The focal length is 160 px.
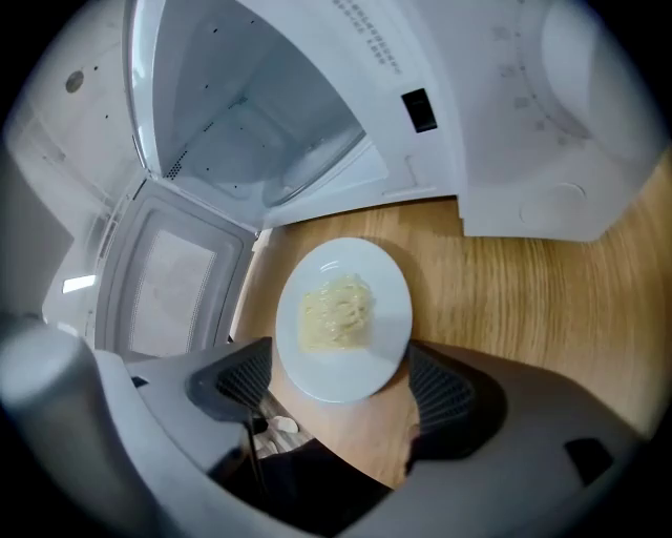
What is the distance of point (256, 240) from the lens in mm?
304

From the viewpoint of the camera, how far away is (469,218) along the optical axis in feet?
0.240

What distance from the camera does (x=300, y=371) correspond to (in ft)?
0.479

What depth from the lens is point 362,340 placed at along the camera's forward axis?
124 millimetres

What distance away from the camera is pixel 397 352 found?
0.101m

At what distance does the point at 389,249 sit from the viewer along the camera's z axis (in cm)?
14.1

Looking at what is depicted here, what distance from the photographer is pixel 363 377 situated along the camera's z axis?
10.8 cm

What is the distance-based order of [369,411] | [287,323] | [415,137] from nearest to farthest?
1. [415,137]
2. [369,411]
3. [287,323]

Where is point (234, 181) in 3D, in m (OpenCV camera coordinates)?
(-0.201, -0.169, 0.257)

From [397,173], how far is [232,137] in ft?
1.162

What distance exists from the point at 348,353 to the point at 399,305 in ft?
0.200

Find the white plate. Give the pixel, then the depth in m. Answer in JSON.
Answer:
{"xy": [344, 376], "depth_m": 0.119}

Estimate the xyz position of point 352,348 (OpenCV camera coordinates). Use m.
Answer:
(0.013, 0.069, 0.127)

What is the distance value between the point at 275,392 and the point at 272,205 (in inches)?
10.03

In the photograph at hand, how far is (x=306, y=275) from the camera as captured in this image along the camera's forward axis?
0.181 m

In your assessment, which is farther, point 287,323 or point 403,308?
point 287,323

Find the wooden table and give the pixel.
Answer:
(524,295)

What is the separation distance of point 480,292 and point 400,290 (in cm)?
5.7

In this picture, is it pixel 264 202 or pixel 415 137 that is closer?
pixel 415 137
